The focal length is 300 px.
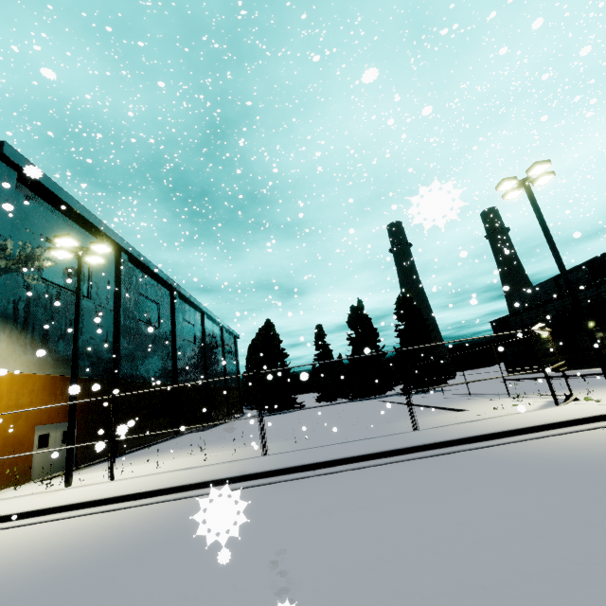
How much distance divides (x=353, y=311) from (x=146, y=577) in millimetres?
40076

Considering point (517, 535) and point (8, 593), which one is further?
point (8, 593)

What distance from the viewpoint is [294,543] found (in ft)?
15.4

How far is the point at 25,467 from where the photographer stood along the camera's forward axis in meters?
14.2

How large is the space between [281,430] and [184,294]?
72.2 ft

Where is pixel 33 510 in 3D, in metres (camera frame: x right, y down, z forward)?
(-7.52, 5.80, 8.45)

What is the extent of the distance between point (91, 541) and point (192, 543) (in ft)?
8.73

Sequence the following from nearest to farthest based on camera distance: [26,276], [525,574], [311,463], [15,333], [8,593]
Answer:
[525,574], [8,593], [311,463], [15,333], [26,276]

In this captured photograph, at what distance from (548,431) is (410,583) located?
7964 millimetres

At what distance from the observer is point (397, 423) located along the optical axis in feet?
44.4

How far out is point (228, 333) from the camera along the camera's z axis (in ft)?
191

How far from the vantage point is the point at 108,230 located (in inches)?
870

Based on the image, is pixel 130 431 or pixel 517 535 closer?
pixel 517 535

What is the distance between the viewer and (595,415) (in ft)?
29.2

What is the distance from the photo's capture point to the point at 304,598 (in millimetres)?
3385

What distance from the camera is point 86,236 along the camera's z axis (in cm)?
2111

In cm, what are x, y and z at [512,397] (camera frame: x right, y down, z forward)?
(1224, 550, 1769)

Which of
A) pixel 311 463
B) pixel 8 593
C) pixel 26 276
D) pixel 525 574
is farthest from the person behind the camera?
pixel 26 276

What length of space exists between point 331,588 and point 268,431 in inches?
717

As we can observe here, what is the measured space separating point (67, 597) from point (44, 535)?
413 cm

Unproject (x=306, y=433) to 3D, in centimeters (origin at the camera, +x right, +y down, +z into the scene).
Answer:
(18, 711, 1655)

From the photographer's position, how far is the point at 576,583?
117 inches

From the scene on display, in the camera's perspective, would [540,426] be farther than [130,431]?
No
